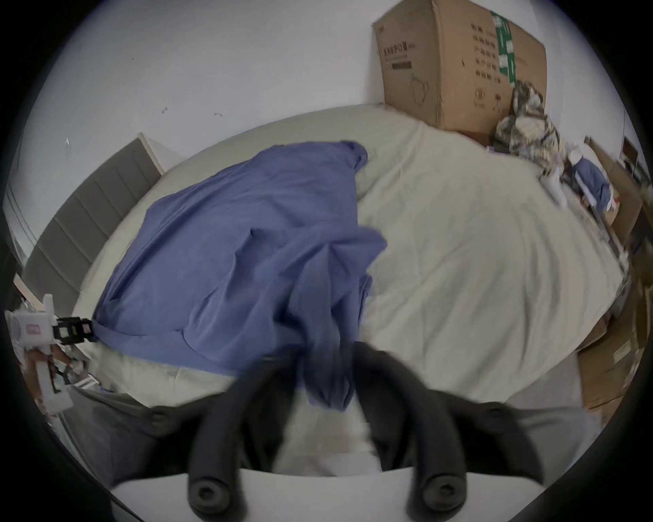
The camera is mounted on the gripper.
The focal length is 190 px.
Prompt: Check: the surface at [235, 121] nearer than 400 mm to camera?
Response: nope

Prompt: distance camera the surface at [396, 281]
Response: approx. 171 mm

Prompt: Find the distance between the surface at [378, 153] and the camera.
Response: approx. 314 mm

